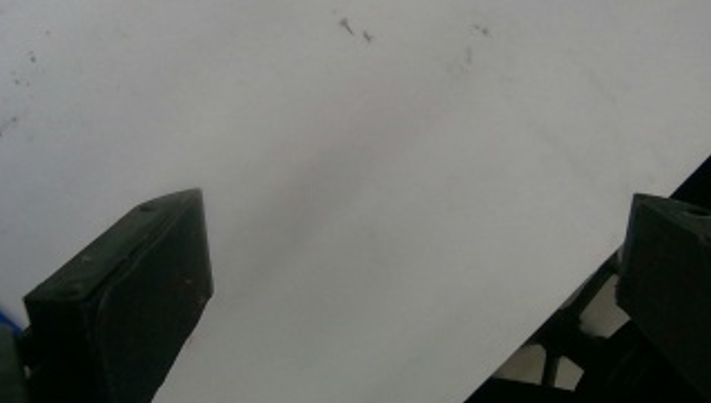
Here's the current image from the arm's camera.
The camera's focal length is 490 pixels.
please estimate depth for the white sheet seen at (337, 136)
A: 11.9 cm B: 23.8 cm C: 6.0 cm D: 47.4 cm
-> B: 23.8 cm
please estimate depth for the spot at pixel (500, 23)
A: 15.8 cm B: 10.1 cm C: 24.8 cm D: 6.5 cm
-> C: 24.8 cm
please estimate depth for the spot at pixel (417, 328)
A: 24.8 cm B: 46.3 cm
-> A: 24.8 cm
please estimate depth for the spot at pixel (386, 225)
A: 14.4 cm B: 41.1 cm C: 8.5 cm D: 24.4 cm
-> D: 24.4 cm
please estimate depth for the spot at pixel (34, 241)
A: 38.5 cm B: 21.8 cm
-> B: 21.8 cm
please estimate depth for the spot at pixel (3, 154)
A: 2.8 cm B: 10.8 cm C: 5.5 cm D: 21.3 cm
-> D: 21.3 cm
